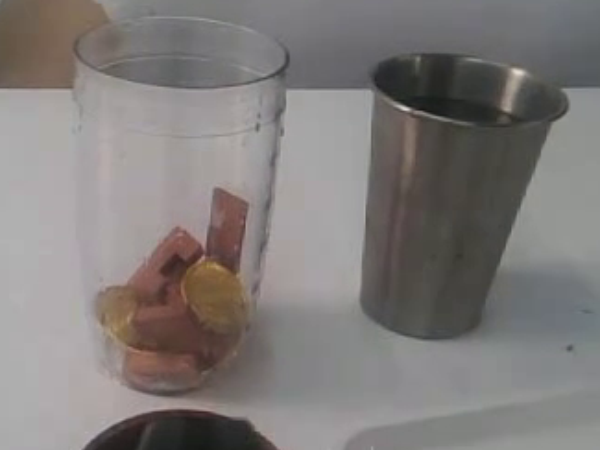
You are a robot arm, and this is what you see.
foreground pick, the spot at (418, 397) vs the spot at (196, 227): The spot at (196, 227).
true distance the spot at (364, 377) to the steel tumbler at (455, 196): 9 cm.
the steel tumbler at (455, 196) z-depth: 42 cm.
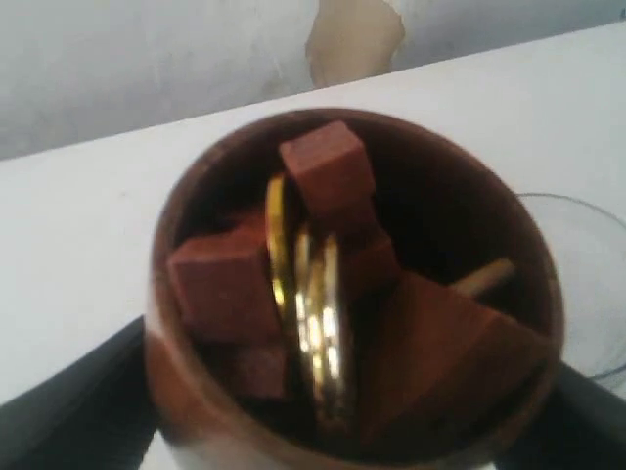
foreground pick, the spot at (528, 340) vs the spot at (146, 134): The spot at (528, 340).
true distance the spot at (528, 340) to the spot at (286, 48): 55 cm.
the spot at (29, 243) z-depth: 52 cm.
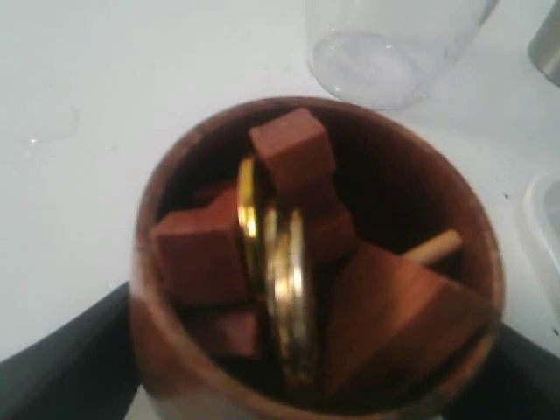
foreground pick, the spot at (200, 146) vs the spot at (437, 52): The spot at (200, 146).
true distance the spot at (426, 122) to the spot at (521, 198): 6 cm.
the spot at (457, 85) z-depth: 25 cm.
